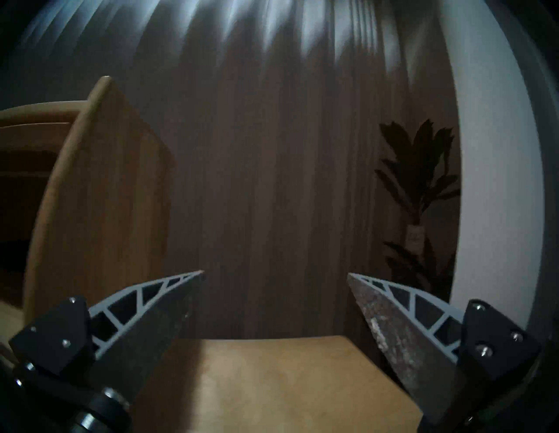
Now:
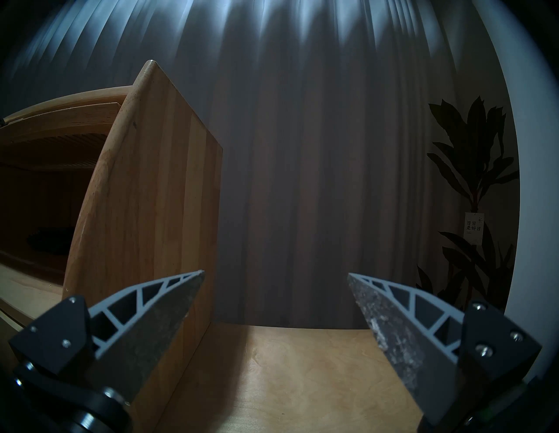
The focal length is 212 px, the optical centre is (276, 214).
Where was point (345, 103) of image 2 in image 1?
[302, 117]
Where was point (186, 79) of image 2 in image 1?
[143, 78]
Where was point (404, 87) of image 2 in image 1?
[358, 105]
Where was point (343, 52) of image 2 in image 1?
[303, 67]
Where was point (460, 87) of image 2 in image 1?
[411, 108]
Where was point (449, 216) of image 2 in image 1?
[393, 227]
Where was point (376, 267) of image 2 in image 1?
[325, 274]
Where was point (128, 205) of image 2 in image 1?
[75, 231]
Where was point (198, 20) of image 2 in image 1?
[162, 19]
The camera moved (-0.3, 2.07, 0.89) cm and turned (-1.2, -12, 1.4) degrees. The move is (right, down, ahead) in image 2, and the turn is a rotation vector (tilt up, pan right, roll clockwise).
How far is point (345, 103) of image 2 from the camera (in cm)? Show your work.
Match in image 1: (302, 117)
Lens distortion: too large to triangulate
Estimated depth ≈ 99.5 cm
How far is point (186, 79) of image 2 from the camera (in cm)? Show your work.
Match in image 1: (143, 78)
Lens distortion: too large to triangulate
Estimated depth ≈ 99.7 cm
